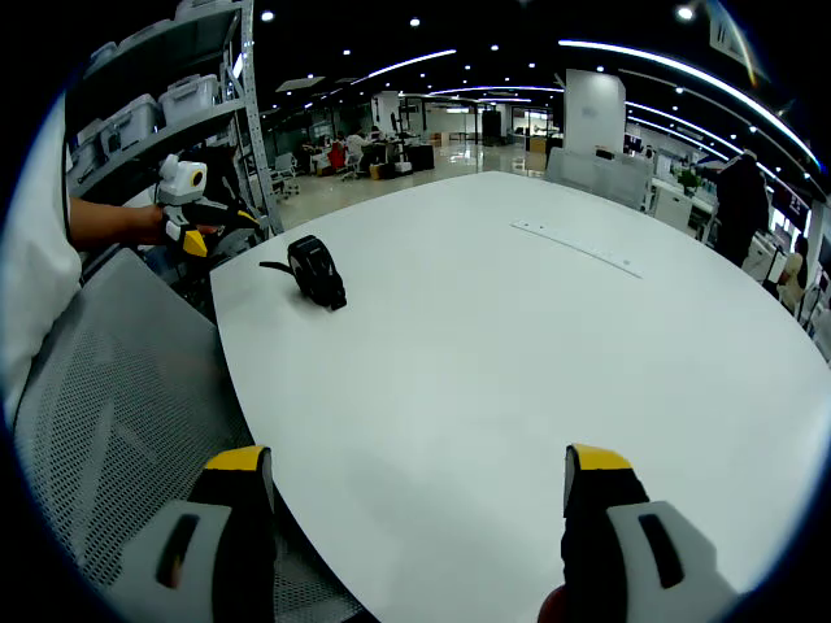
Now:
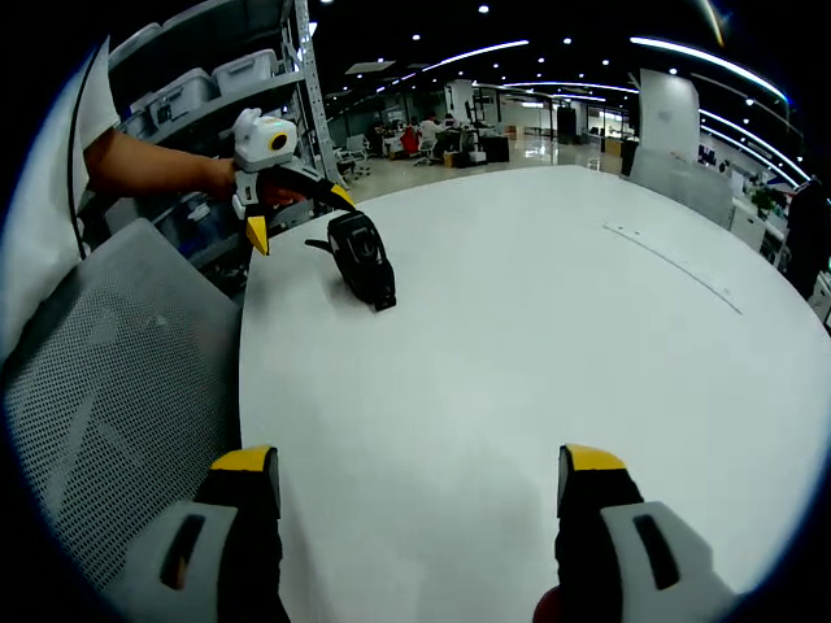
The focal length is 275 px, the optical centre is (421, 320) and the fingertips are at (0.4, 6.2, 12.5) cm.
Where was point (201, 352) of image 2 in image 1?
[197, 364]
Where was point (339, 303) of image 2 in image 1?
[299, 314]
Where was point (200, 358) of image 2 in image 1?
[197, 369]
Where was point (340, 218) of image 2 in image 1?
[299, 242]
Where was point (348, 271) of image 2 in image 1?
[308, 285]
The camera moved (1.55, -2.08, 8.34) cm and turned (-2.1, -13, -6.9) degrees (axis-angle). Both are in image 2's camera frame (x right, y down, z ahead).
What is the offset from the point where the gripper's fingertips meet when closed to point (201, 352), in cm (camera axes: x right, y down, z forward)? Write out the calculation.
Match in image 1: (197, 364)
Lens distortion: too large to triangulate
Depth ≈ 21.7 cm
Right of the camera ≈ -22.7 cm
Down from the camera ≈ 3.3 cm
Offset = (right, down, depth) − fingertips = (-22.7, 3.3, 21.7) − (0.4, 6.2, 12.5) = (-23.1, -2.9, 9.2) cm
Between the fingers? no
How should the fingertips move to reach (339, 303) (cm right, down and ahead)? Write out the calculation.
Match in image 1: (299, 314)
Lens distortion: too large to triangulate
Depth ≈ 29.4 cm
Right of the camera ≈ -9.0 cm
Down from the camera ≈ -2.0 cm
Offset = (right, down, depth) − fingertips = (-9.0, -2.0, 29.4) − (0.4, 6.2, 12.5) = (-9.4, -8.2, 16.9) cm
Between the fingers? no
